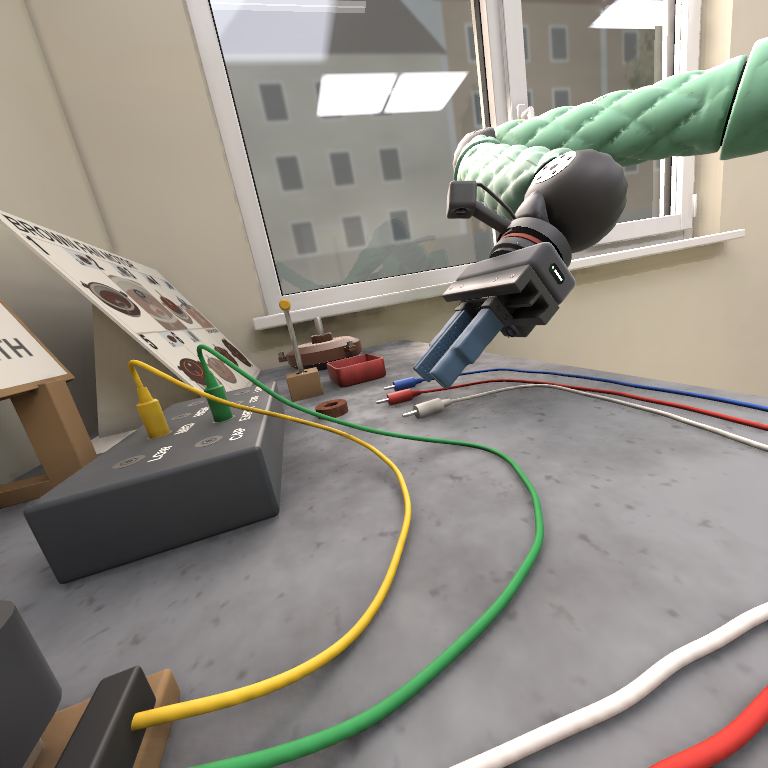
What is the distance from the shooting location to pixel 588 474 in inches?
6.83

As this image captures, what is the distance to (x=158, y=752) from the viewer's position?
0.086 meters

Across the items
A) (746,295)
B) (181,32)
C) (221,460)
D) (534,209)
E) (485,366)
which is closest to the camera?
(221,460)

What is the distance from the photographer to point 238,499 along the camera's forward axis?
17.9 centimetres

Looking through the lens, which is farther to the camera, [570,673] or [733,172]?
[733,172]

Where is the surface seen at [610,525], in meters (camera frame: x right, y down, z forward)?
(0.096, 0.060, 0.137)

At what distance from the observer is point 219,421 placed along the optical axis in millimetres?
240

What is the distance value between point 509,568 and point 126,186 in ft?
3.235

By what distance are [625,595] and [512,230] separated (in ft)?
0.927

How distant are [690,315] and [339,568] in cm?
165.9

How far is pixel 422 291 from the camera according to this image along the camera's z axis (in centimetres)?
87.6

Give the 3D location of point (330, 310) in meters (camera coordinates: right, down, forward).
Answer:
(-0.135, -0.185, 0.819)

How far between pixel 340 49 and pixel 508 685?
10.792 ft

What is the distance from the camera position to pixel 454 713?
86 millimetres

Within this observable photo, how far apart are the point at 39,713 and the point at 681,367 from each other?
1.744m

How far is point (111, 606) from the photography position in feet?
0.475

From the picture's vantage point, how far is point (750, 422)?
18.8cm

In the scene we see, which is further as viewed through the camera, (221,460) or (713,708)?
(221,460)

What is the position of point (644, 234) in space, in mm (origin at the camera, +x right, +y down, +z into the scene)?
(956, -549, 1193)

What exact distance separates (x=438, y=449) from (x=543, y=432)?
74 millimetres

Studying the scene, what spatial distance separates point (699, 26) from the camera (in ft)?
3.604

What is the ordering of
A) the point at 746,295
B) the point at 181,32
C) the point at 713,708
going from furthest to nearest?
the point at 746,295 > the point at 181,32 > the point at 713,708

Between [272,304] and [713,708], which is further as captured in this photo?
[272,304]
